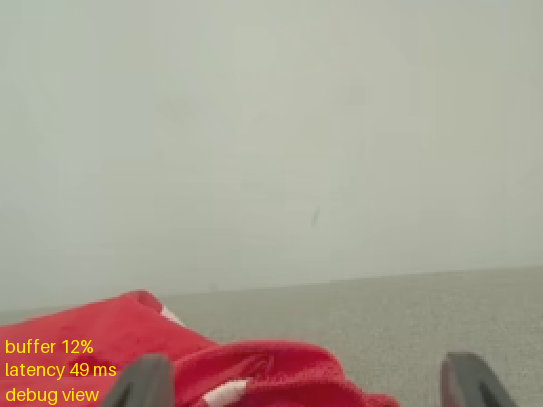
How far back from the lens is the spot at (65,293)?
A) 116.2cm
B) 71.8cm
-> B
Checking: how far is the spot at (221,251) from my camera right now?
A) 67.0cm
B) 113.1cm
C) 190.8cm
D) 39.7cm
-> A
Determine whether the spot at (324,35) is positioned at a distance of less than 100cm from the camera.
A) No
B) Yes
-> B
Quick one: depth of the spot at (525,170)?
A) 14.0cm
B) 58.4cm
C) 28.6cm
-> B
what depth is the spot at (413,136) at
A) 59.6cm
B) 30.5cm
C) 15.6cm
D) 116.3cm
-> A
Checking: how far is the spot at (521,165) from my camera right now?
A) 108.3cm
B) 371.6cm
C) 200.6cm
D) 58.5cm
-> D
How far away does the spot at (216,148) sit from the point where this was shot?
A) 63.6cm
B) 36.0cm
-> A
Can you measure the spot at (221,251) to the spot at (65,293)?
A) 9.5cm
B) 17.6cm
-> B
